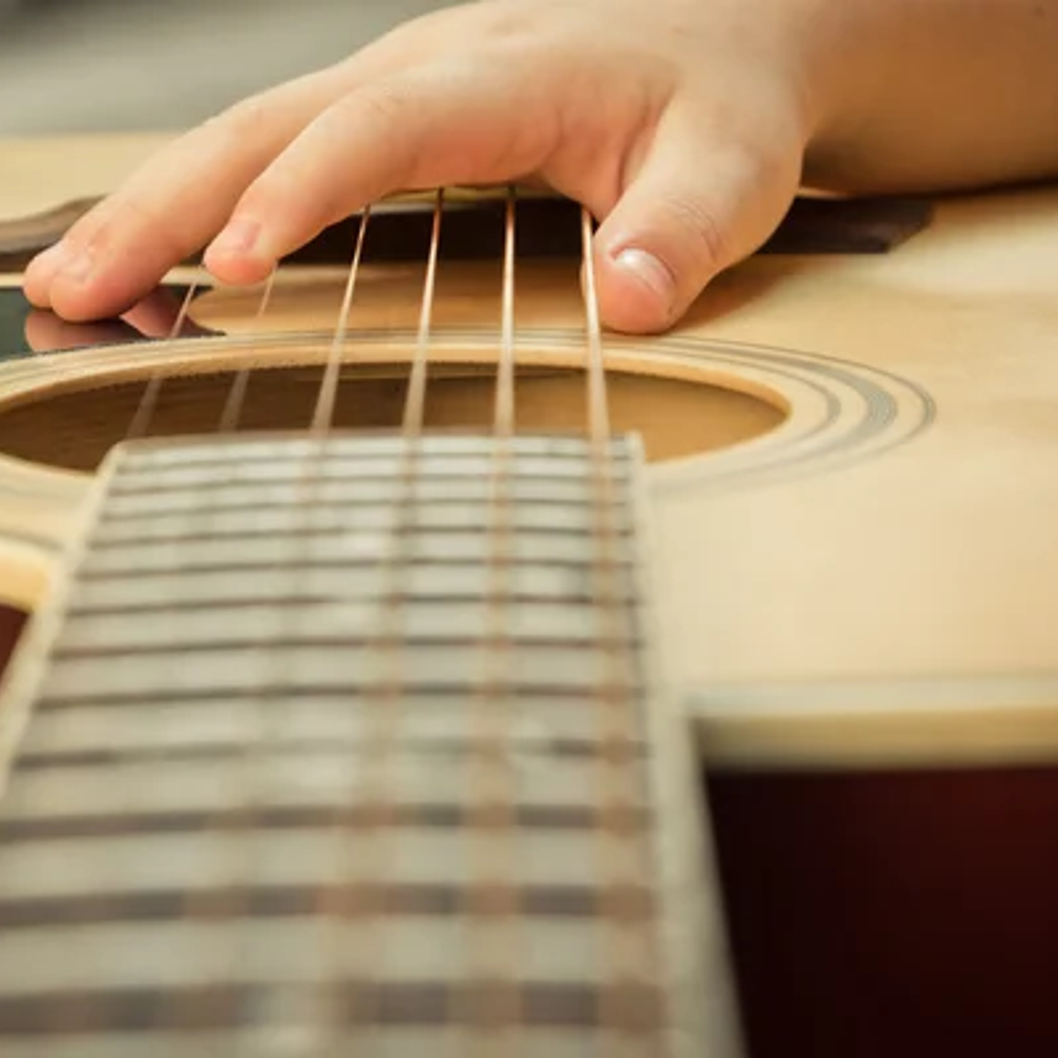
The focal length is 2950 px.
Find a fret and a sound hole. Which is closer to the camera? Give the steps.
Fret: at (294, 784), depth ≈ 22.8 cm
Sound hole: at (368, 406), depth ≈ 37.9 cm
Depths: 22.8 < 37.9
Answer: fret
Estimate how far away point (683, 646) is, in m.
0.25
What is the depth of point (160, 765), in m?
0.23
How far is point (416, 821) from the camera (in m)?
0.22
